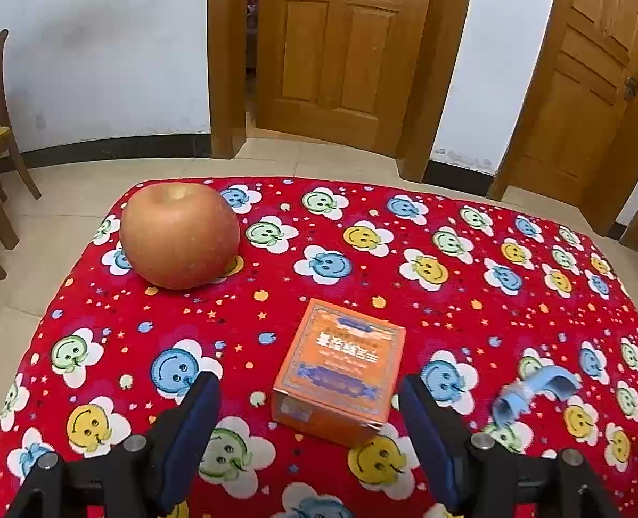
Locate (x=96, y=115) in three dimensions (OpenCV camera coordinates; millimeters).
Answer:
(-1095, -751, 1245)

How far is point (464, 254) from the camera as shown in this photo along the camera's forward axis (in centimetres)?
24.5

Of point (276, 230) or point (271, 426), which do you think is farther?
point (276, 230)

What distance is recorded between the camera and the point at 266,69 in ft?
4.767

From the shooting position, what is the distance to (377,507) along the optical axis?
114 mm

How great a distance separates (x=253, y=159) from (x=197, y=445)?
149.2 centimetres

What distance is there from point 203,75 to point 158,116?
0.304 m

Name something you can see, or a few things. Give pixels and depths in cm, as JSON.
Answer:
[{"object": "red smiley tablecloth", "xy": [423, 280], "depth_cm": 21.9}, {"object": "orange box", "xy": [342, 372], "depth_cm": 11.9}]

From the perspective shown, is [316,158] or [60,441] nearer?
[60,441]

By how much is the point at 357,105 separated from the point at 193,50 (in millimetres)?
800

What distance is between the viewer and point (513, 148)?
1260 mm

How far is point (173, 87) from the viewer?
118.7 centimetres

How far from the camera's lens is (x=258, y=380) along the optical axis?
0.511 ft

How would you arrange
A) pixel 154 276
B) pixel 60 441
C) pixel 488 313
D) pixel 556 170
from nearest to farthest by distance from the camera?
1. pixel 60 441
2. pixel 154 276
3. pixel 488 313
4. pixel 556 170

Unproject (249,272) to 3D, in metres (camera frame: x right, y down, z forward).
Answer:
(-0.045, 0.008, 0.210)

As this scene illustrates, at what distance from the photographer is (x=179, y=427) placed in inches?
2.96

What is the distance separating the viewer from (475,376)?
0.168m

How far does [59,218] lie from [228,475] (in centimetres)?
149.2
